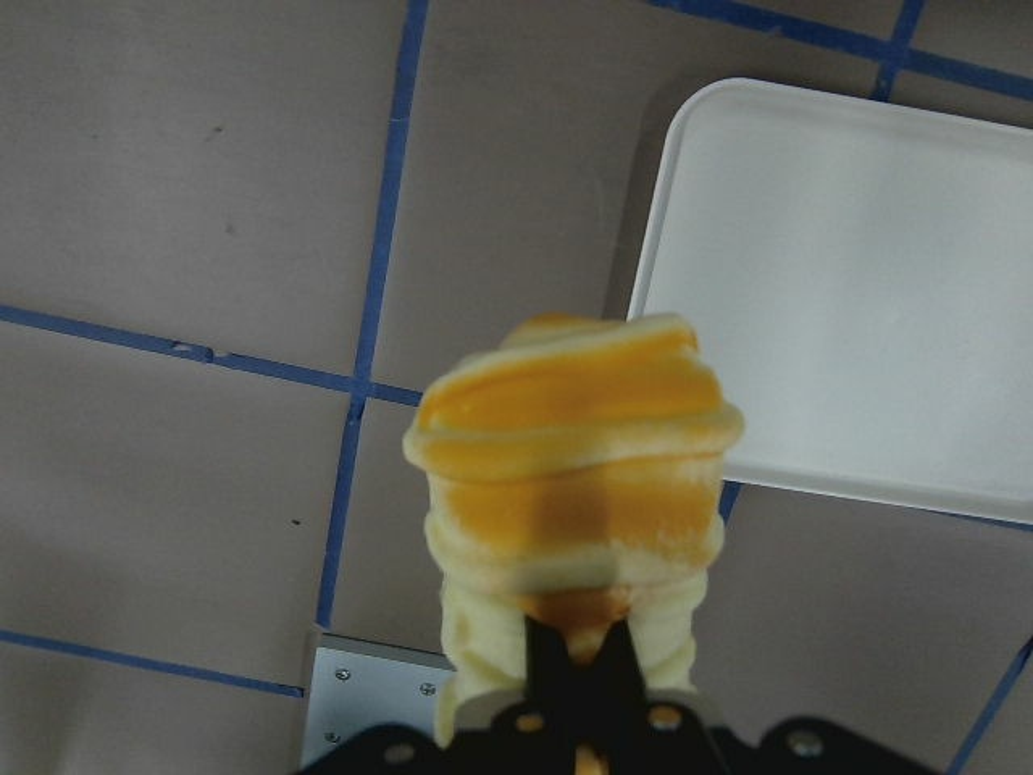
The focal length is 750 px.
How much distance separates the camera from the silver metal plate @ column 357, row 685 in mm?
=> Depth: 527 millimetres.
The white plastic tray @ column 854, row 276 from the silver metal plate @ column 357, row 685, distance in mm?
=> approx 419 millimetres
